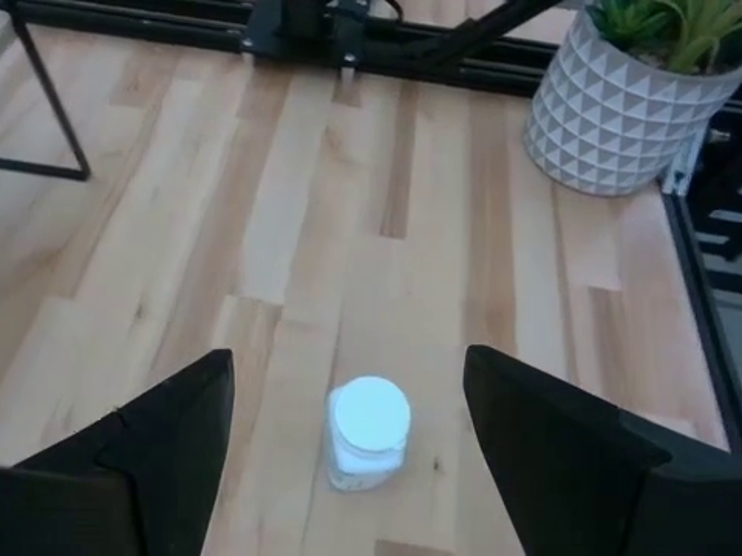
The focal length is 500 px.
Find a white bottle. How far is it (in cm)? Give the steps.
Location: (368, 411)
Edge pixels: (327, 432), (407, 435)
Size in the image = sqrt((407 - 327)**2 + (435 - 432)**2) = 80 px
Real size ~ 4.1 cm
Distance = focal length * real size / size in the image = 500 * 4.1 / 80 = 25.6 cm
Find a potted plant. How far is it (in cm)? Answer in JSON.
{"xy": [657, 56], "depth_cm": 36.9}
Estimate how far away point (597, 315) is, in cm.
39.3
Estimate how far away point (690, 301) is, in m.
0.404
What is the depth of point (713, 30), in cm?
34.5
